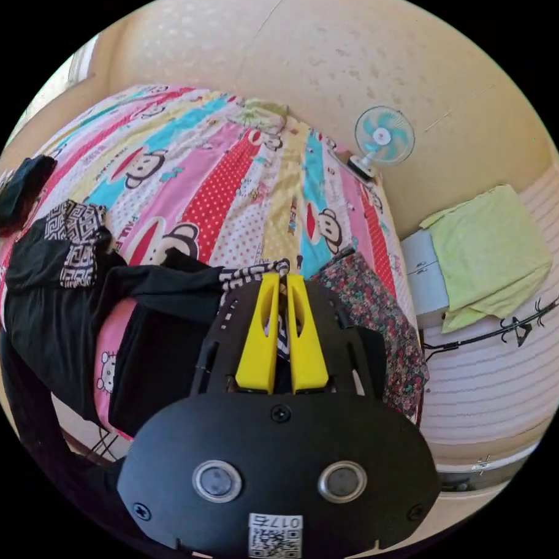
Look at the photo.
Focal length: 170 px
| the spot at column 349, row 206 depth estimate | 66 cm. |
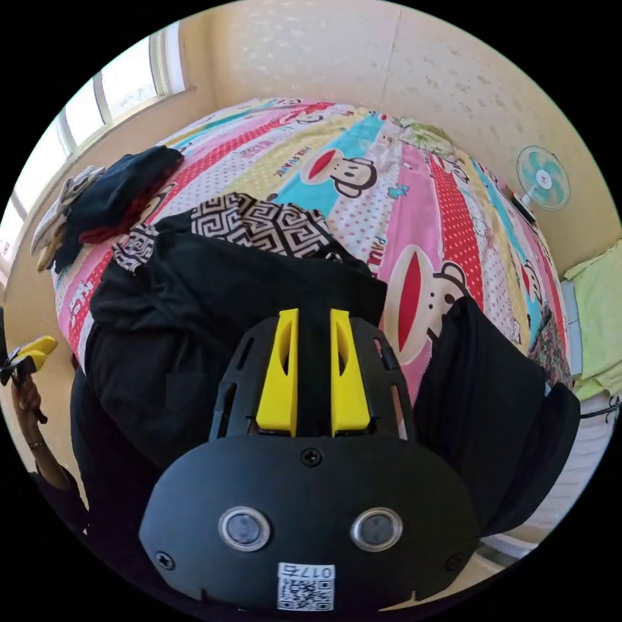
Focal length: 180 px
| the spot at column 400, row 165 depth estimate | 38 cm. |
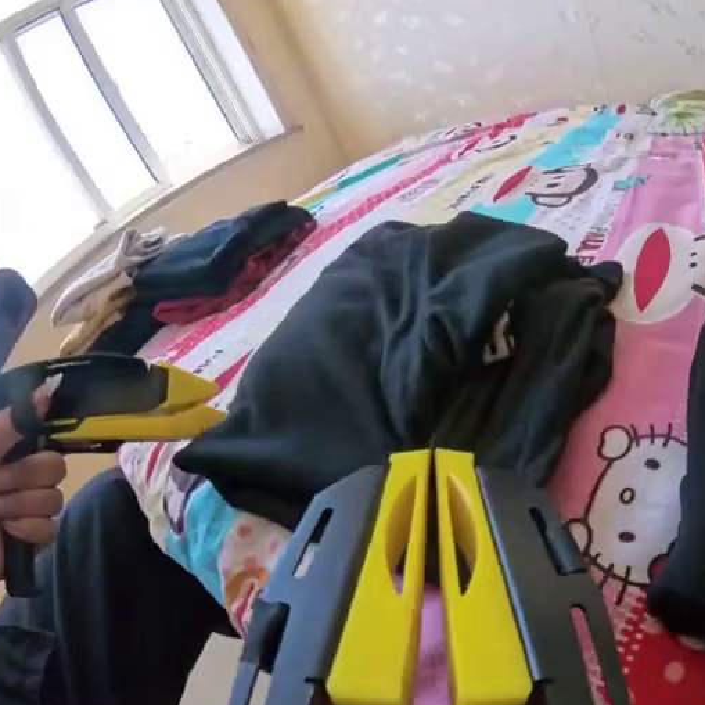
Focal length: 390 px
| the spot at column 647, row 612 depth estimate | 9 cm. |
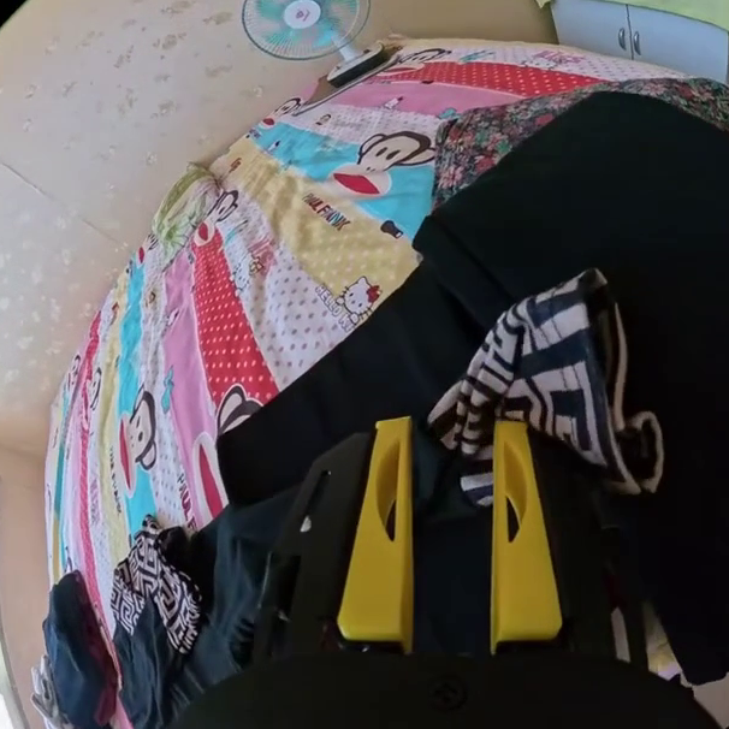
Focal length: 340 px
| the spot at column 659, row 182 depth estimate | 11 cm. |
